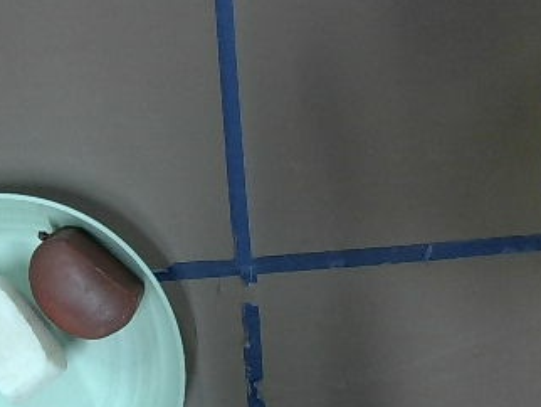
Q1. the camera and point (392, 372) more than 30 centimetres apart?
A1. Yes.

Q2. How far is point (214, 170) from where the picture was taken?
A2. 44.8 centimetres.

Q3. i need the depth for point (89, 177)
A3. 44.1 centimetres.

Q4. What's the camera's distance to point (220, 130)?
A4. 44.8 centimetres.

